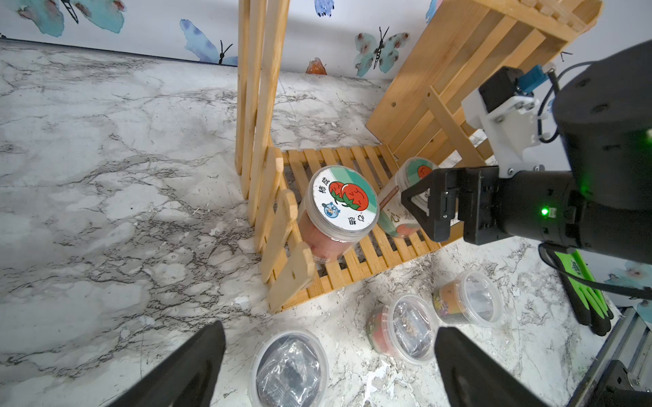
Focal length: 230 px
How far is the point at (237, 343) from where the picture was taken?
244 mm
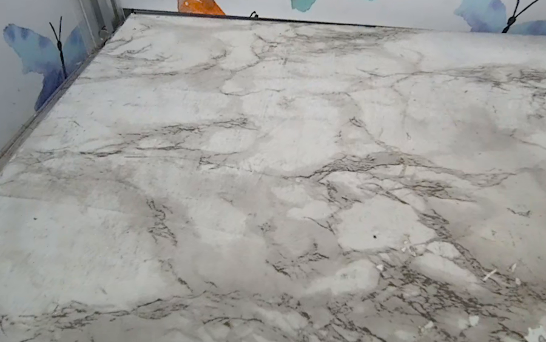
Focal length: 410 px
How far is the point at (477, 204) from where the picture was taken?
259 mm
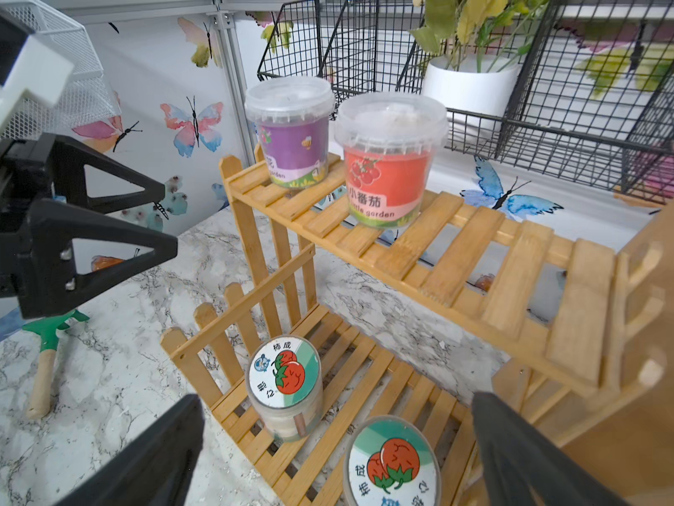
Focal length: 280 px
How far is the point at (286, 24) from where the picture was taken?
533 mm
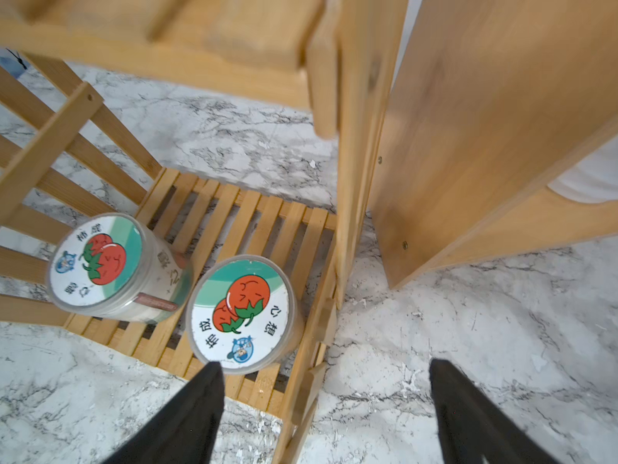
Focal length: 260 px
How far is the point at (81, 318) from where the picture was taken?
301 mm
